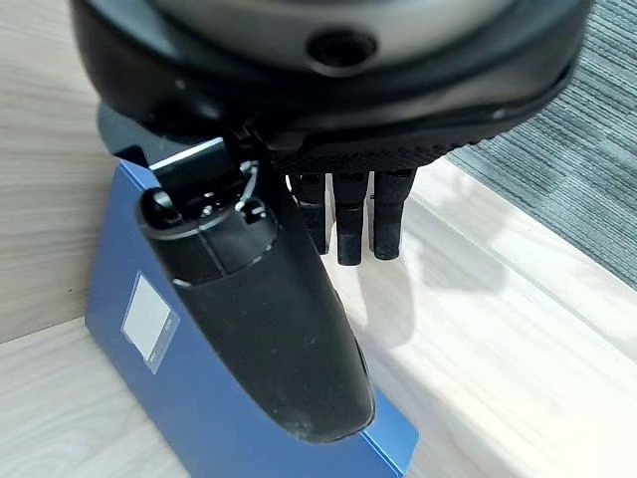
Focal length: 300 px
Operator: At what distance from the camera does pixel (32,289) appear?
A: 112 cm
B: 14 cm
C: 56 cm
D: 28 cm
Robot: D
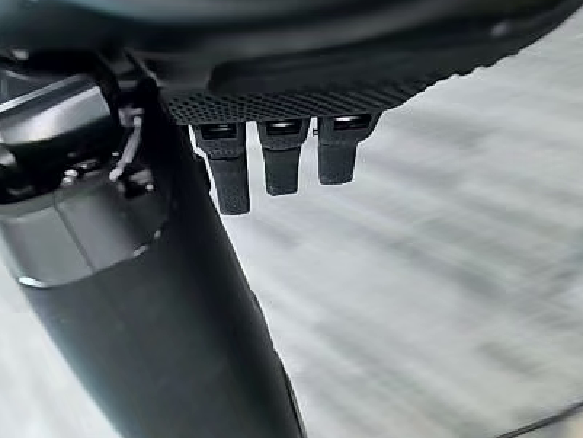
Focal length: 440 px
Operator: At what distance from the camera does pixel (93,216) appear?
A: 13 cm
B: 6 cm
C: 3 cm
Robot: B
